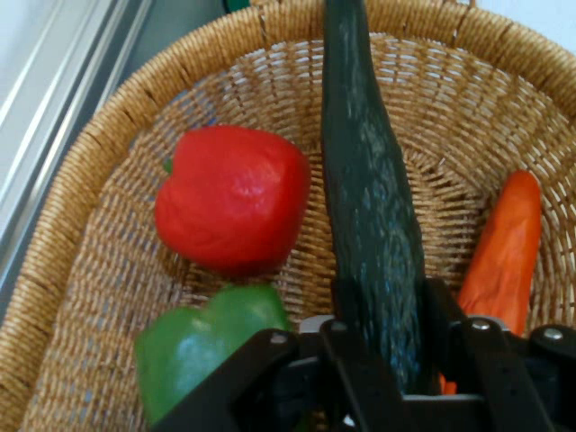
Prompt: closer one? the cucumber near column 369, row 199 / the green pepper near column 208, row 346
Return JSON.
Response: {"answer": "cucumber"}

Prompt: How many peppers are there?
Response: Two peppers

Prompt: Can you tell if the red pepper near column 232, row 199 is closer to the camera than the spot at column 422, row 61? Return JSON.
Response: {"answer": true}

Prompt: Report the depth value at the spot at column 297, row 363. Measure in cm. Return JSON.
Response: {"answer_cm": 13.2}

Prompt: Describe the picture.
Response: A black gripper reaches over a woven basket holding a red pepper, a green pepper, a cucumber and a carrot.

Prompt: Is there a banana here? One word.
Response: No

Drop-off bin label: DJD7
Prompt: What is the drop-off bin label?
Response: The drop-off bin label is DJD7.

